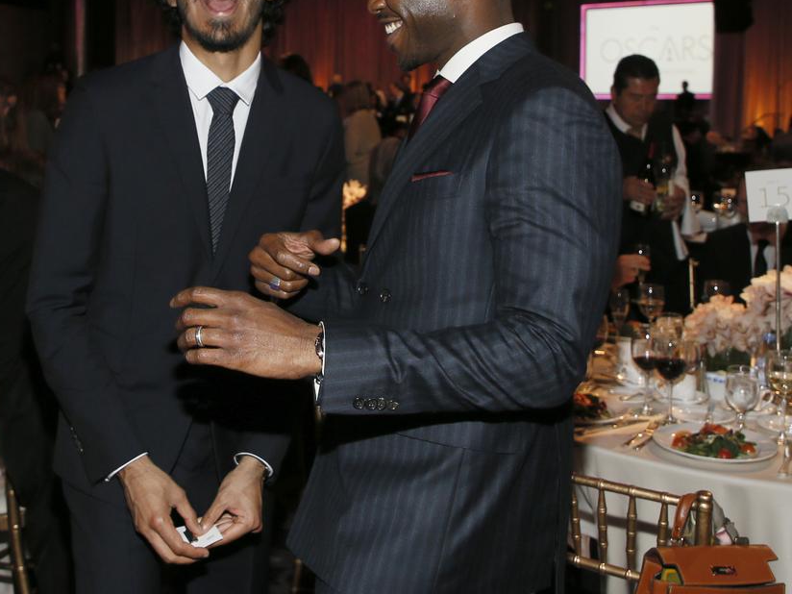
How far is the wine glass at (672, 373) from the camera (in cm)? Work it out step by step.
Edges: (670, 338), (670, 422)
Physical size ≈ 21.2 cm
Size in pixels = 422 - 338 = 84 px
Focal length ≈ 1040 px
Distance = focal length · physical size / size in pixels = 1040 · 21.2 / 84 = 262.5 cm
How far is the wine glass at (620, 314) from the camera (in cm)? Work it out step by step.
Edges: (621, 288), (616, 334)
Physical size ≈ 15.9 cm
Size in pixels = √((621 - 616)² + (334 - 288)²) = 46 px
Distance = focal length · physical size / size in pixels = 1040 · 15.9 / 46 = 359.5 cm
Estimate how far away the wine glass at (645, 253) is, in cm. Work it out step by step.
Edges: (642, 243), (644, 281)
Physical size ≈ 14.7 cm
Size in pixels = √((644 - 642)² + (281 - 243)²) = 38 px
Distance = focal length · physical size / size in pixels = 1040 · 14.7 / 38 = 402.3 cm
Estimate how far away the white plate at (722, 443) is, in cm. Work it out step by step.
Edges: (652, 437), (777, 450)
Physical size ≈ 30.2 cm
Size in pixels = √((777 - 652)² + (450 - 437)²) = 126 px
Distance = focal length · physical size / size in pixels = 1040 · 30.2 / 126 = 249.3 cm
